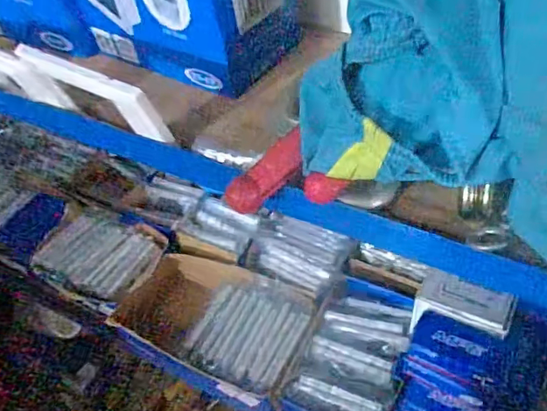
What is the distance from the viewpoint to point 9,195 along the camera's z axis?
3.364 ft

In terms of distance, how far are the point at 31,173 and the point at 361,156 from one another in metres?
0.929

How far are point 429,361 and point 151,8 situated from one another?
50.6cm

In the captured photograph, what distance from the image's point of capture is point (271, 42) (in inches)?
15.51

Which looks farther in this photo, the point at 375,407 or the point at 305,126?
the point at 375,407

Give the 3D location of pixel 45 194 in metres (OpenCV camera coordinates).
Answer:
(-0.425, -0.019, 1.028)

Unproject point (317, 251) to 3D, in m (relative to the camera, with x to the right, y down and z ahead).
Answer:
(0.077, 0.077, 0.833)

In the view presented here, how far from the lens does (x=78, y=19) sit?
43.9cm

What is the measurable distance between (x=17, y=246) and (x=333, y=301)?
2.052 ft

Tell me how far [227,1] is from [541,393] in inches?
21.59

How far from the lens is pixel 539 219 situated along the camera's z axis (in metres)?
0.240

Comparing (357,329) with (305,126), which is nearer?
(305,126)

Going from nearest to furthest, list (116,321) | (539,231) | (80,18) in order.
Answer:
(539,231), (80,18), (116,321)

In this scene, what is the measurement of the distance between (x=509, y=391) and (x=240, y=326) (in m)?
0.391

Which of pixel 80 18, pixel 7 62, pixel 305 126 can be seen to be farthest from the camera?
pixel 80 18

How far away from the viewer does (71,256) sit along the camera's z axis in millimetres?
930

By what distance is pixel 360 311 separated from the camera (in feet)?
2.467

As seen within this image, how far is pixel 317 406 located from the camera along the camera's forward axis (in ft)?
2.199

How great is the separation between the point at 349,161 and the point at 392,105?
0.122 feet

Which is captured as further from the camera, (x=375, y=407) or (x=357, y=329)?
(x=357, y=329)

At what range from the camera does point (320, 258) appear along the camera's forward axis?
2.701ft

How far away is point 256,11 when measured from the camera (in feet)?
1.221

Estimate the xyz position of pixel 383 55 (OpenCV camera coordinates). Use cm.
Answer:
(5.9, -7.8, 26.2)
